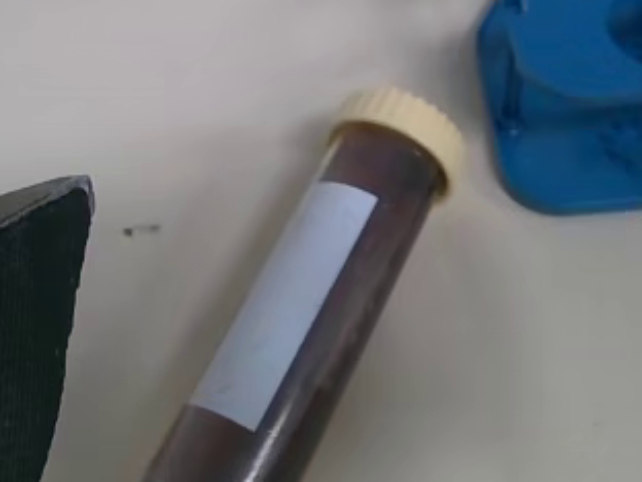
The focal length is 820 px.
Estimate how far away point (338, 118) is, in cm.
20.0
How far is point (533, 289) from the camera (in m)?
0.191
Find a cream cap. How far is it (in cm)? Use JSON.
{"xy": [406, 124], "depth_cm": 18.8}
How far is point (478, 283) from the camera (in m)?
0.193
